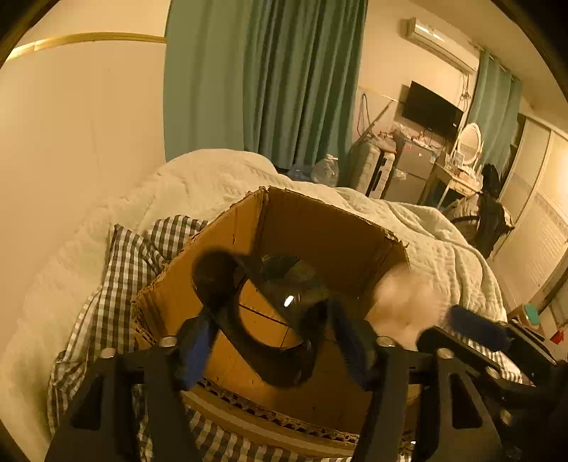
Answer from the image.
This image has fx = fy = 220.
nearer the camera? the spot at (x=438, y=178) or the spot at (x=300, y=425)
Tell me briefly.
The spot at (x=300, y=425), I think.
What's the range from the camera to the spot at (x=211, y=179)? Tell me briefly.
Looks like 0.584 m.
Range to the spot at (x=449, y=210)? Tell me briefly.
Somewhere near 1.493 m.
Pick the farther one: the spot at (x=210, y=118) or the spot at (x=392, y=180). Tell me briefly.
The spot at (x=392, y=180) is further.
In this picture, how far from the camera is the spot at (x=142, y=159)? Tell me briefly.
It's roughly 0.567 m from the lens.
